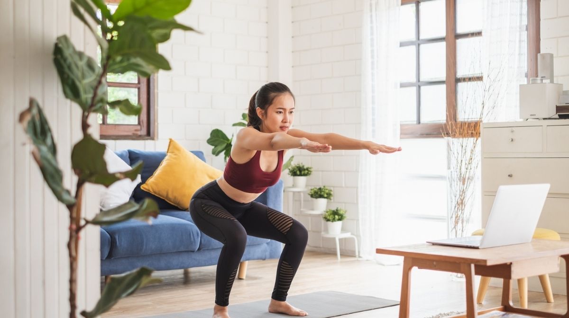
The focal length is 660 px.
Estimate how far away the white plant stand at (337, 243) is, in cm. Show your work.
Endpoints: (321, 236), (356, 236)
Actual size: about 29.7 cm
Size in pixels = 356 - 321 = 35 px
Depth = focal length * actual size / size in pixels = 660 * 29.7 / 35 = 560.1 cm
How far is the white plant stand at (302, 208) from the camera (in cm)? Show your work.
Endpoints: (287, 211), (323, 211)
Actual size: about 32.5 cm
Size in pixels = 323 - 287 = 36 px
Depth = focal length * actual size / size in pixels = 660 * 32.5 / 36 = 595.8 cm
